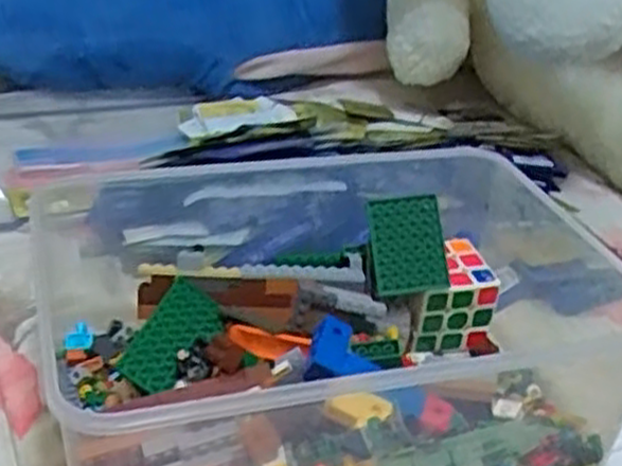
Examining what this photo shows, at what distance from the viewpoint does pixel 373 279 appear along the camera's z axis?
1.784 feet

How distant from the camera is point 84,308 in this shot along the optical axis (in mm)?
598

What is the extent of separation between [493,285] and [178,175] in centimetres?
25.8

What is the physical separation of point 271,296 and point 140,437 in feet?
0.475

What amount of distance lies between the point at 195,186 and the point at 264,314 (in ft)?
0.436

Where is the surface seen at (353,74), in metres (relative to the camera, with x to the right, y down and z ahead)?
(0.051, -0.190, 1.003)

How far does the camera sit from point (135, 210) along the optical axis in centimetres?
66.1

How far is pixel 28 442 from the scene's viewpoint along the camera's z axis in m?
0.477

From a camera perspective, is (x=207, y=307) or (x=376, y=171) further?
(x=376, y=171)

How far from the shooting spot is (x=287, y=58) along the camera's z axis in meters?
0.947

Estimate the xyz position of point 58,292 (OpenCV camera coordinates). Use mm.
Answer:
(-180, 43, 606)

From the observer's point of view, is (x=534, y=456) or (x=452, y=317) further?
(x=452, y=317)

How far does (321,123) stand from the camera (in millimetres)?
812

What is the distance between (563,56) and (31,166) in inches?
19.06

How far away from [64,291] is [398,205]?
0.822 ft

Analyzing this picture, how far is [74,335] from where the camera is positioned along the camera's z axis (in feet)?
1.761

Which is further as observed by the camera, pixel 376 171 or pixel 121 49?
pixel 121 49

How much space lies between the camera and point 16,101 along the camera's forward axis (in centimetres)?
88.7

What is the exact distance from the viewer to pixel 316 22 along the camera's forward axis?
3.379 ft

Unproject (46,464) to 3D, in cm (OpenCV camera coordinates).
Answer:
(-14.4, 12.6, 46.3)

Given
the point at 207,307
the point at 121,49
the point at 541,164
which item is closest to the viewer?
the point at 207,307

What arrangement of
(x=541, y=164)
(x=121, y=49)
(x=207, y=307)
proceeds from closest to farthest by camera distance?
1. (x=207, y=307)
2. (x=541, y=164)
3. (x=121, y=49)

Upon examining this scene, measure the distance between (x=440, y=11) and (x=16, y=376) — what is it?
573mm
